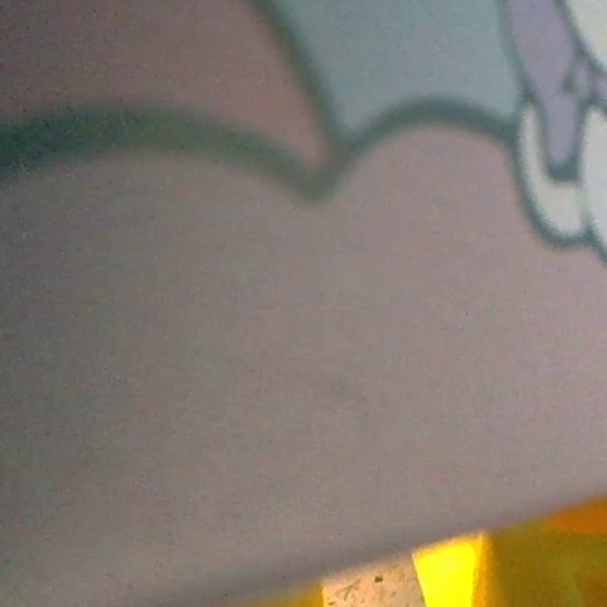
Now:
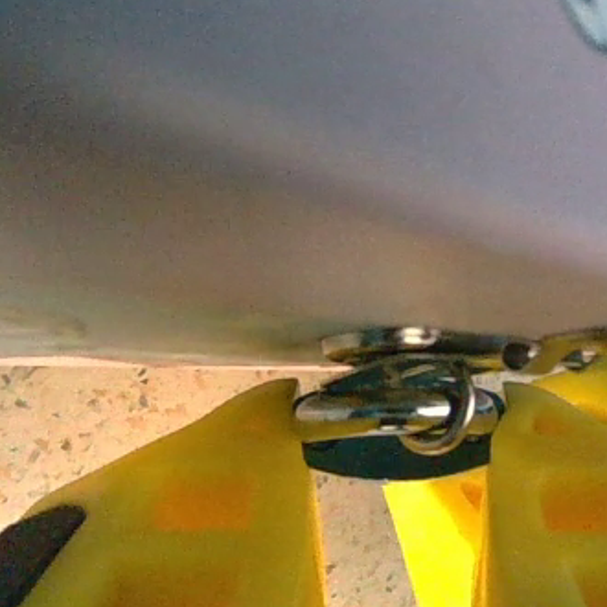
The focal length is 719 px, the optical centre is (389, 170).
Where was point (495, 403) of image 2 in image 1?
moved
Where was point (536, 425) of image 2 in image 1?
moved
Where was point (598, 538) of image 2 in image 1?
on the gripper
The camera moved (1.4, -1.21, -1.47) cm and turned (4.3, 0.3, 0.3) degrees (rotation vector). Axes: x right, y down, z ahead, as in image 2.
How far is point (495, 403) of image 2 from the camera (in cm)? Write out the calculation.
Same point in image 1: it moved, so can't triangulate
Estimated depth: about 8.4 cm
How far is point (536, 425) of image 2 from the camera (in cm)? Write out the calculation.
Same point in image 1: it moved, so can't triangulate
Estimated depth: about 7.9 cm
